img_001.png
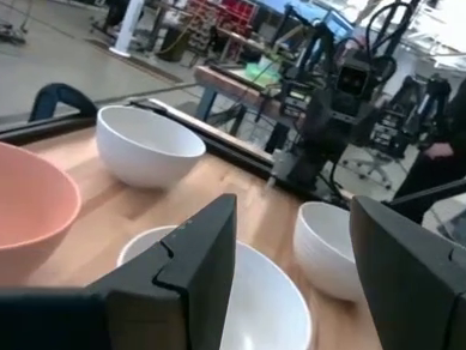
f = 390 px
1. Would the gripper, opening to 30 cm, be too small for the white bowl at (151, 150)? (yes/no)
No.
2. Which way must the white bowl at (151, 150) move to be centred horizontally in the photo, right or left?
Right.
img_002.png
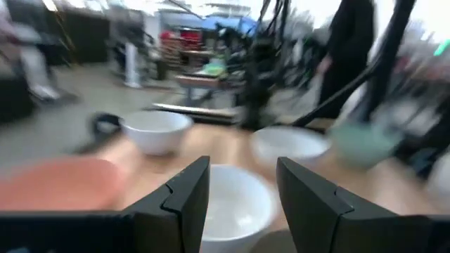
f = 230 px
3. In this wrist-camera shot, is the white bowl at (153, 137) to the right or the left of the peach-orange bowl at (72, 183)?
Right.
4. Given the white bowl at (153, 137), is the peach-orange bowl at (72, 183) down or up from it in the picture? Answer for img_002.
Down.
